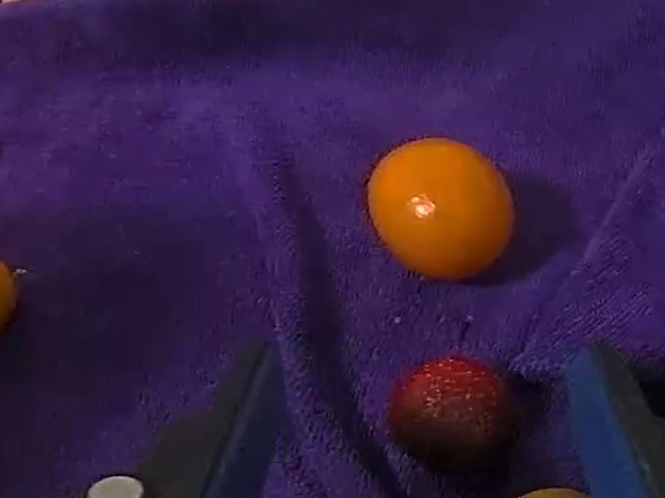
The location of the purple towel at (203, 105): how do I move the red fruit at (451, 408) there, using the camera's left/right, up/down and forward/back? A rough figure will do.
Answer:
0.08 m to the left, 0.07 m up, 0.10 m forward
Is the red fruit at (451, 408) too broad to fit between fingers with a 0.048 m opening? True or false?
Answer:
false
which way does the purple towel at (203, 105) need to move to get to the orange at (439, 204)? left or right?
Answer:
right
With the camera as the reference point, is the purple towel at (203, 105) farther or closer than the orange at (439, 204)?
Answer:
farther
Image-space vertical direction needed to move the orange at (439, 204) onto the red fruit at (451, 408): up or down?
Answer:
down
